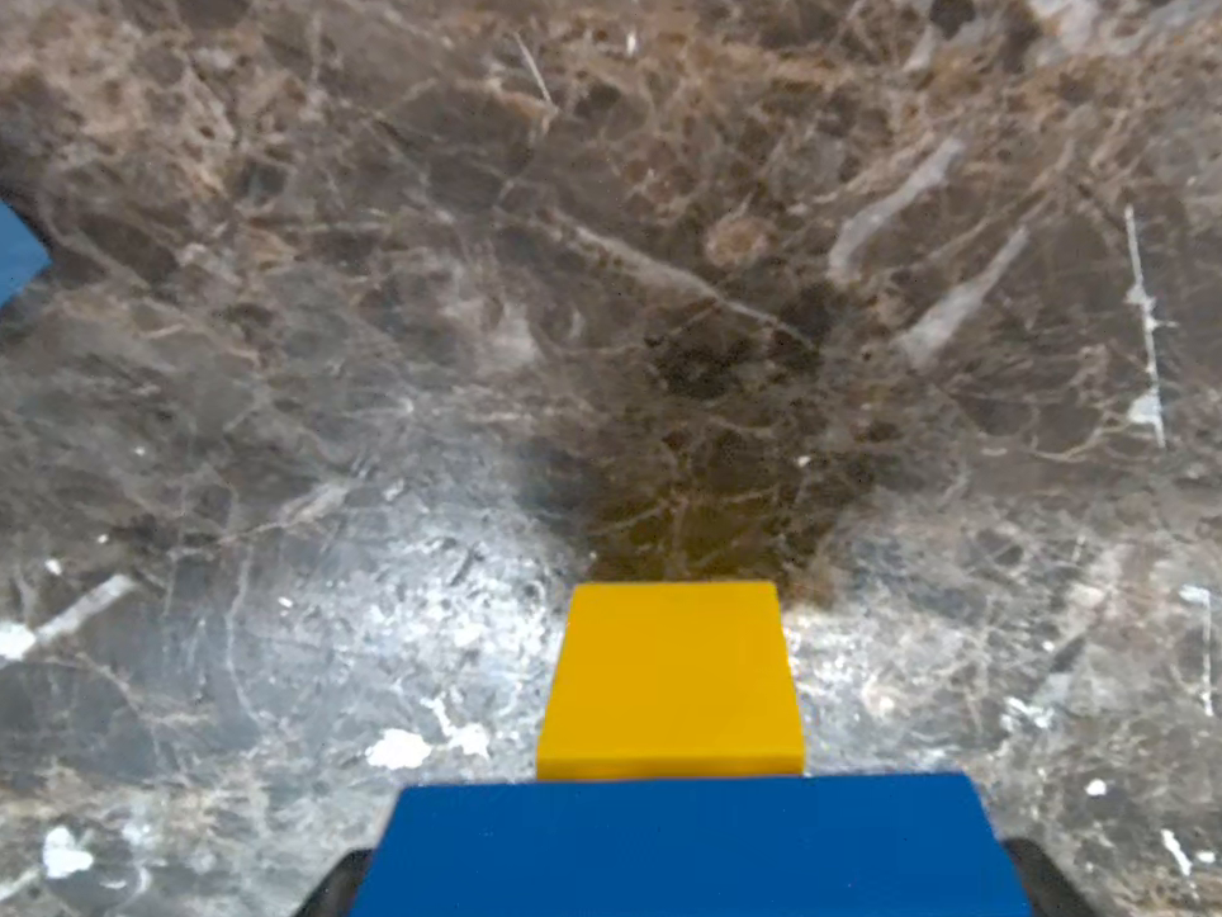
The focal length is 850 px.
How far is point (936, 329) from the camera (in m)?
0.12
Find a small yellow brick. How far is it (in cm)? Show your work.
Pixel: (676, 693)
Edges: (554, 682), (793, 679)
Span in pixels = sqrt((793 - 554)^2 + (682 - 679)^2) = 239 px
Actual span: about 3.1 cm
Depth = focal length * actual span / span in pixels = 850 * 3.1 / 239 = 11.0 cm
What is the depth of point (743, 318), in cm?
12.4
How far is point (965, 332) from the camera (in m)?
0.12
